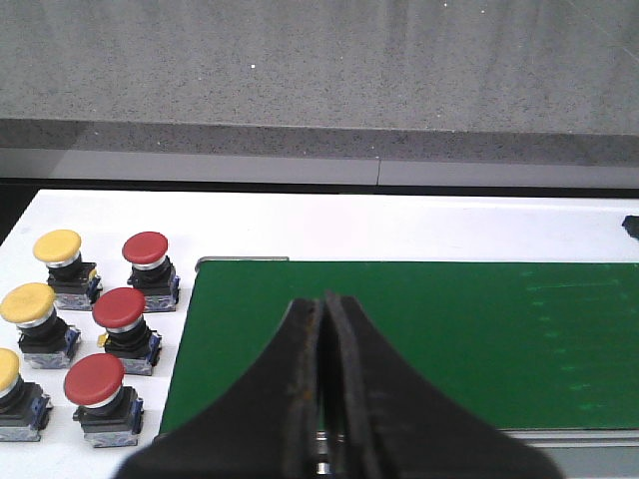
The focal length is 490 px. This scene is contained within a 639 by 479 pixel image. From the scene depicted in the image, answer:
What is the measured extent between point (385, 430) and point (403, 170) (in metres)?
0.546

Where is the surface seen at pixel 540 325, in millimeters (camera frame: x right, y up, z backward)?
(169, -82, -380)

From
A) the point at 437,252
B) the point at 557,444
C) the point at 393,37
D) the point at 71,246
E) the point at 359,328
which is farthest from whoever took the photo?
the point at 393,37

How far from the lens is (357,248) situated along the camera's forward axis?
538 millimetres

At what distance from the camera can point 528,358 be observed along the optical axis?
358 mm

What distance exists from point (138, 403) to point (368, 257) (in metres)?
0.262

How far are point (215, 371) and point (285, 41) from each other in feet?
1.752

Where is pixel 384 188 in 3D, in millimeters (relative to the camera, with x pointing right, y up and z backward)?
(80, 39, -614)

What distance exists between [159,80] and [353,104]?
247 mm

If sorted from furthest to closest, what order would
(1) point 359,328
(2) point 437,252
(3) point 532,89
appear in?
(3) point 532,89, (2) point 437,252, (1) point 359,328

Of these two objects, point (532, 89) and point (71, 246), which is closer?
point (71, 246)

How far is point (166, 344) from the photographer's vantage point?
44.3 cm

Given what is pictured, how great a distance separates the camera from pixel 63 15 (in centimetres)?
77.9

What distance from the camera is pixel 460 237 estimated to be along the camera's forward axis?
0.555m

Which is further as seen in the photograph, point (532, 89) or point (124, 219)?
point (532, 89)

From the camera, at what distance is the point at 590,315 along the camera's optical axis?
38.8 centimetres

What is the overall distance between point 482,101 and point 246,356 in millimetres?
428

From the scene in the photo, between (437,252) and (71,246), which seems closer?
(71,246)

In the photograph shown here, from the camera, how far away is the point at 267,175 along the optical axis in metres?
0.599

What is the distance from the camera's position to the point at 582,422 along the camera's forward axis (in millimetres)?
322

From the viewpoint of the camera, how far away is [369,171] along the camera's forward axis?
1.946 ft

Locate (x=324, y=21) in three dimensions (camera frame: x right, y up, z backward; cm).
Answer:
(0.7, 32.1, -80.2)

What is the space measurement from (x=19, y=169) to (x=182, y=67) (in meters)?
0.234
